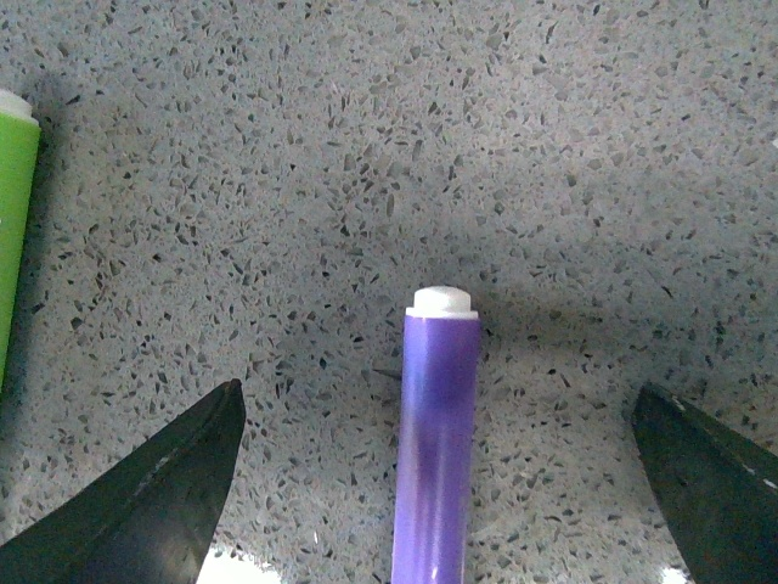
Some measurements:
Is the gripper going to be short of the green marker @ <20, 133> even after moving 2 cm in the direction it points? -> yes
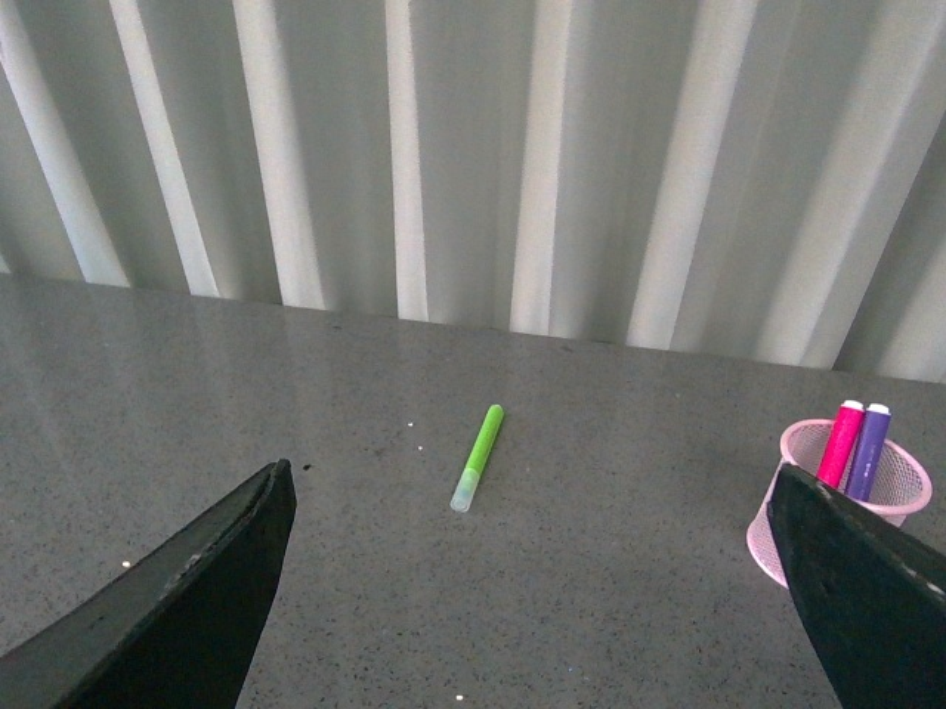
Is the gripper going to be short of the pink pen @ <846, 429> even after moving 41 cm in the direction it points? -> no
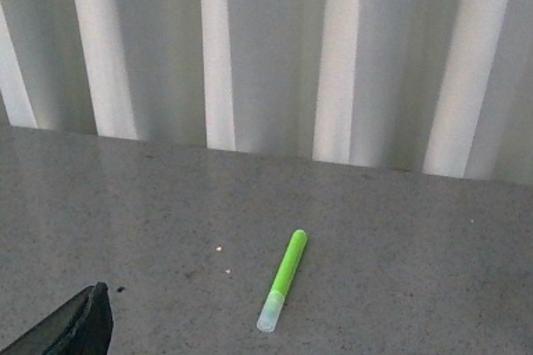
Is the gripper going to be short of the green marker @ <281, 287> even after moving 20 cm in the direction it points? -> yes
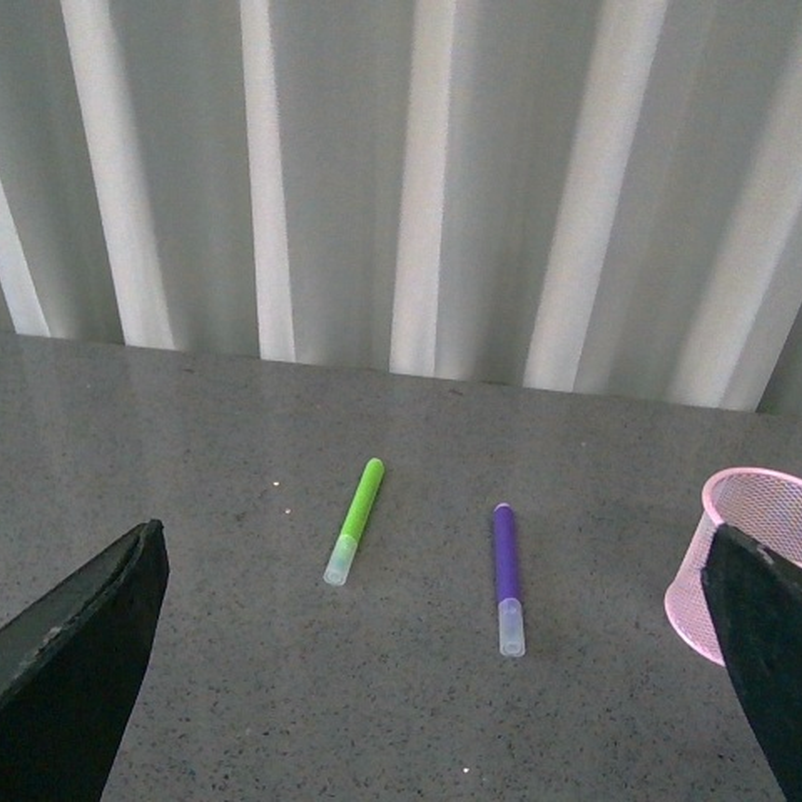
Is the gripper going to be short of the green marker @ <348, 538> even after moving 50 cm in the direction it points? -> no
